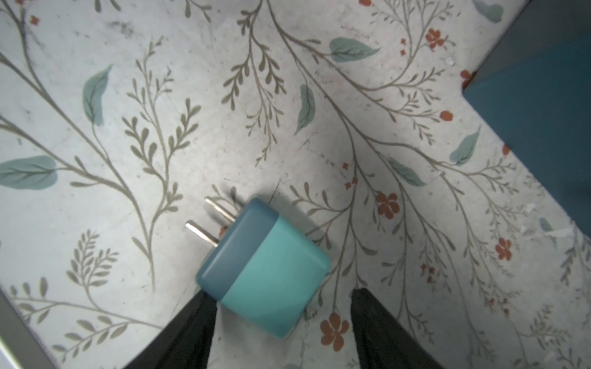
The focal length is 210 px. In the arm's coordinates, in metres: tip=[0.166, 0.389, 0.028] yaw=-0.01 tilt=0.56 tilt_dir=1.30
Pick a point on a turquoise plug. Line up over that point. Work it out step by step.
Turquoise plug: at (265, 268)
Spot straight below the gripper: (289, 299)
Gap right in the picture ≈ -0.011 m
Gap up in the picture ≈ 0.017 m
Picture right, in the arm's axes = (cos(yaw), sin(yaw)) = (cos(-0.01), sin(-0.01)) = (1.000, -0.010)
Picture up, in the arm's axes = (-sin(yaw), cos(yaw)) = (0.010, 1.000)
Move = gap right × picture right + gap up × picture up = -0.011 × (1.000, -0.010) + 0.017 × (0.010, 1.000) = (-0.011, 0.017) m
Target = tip + move = (0.166, 0.389) + (-0.011, 0.017) = (0.155, 0.406) m
Distance to move = √((-0.011)² + 0.017²) = 0.02025 m
Lined up to begin with (within 0.02 m)? 0.02025 ≥ 0.02, so no
